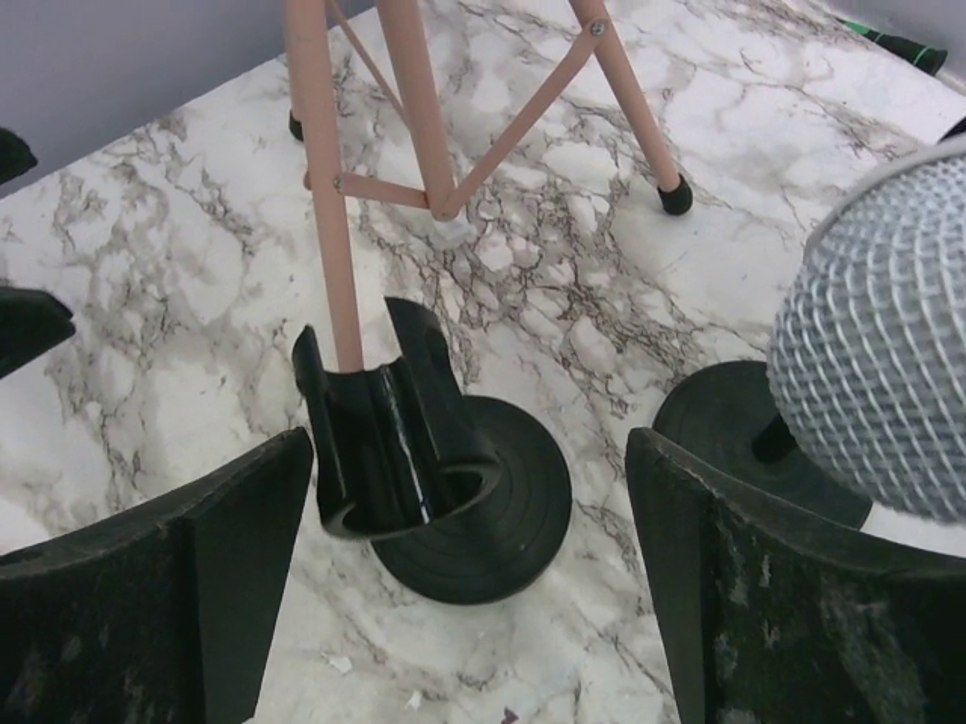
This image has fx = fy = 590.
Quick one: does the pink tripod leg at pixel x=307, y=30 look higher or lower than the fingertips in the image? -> Higher.
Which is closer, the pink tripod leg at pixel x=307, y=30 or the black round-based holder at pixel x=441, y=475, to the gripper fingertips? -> The black round-based holder.
